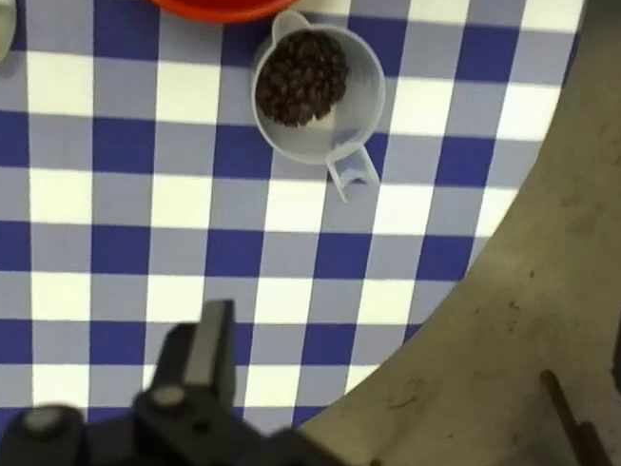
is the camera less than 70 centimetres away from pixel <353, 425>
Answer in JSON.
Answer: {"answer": false}
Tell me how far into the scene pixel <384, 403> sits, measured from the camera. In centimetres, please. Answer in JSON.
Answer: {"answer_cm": 159.3}
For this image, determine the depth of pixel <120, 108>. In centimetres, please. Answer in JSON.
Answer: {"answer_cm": 49.3}
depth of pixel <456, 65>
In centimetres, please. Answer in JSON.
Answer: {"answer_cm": 52.3}
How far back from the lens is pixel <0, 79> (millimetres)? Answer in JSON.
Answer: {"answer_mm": 472}
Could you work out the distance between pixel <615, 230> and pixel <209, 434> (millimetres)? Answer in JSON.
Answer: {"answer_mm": 1577}
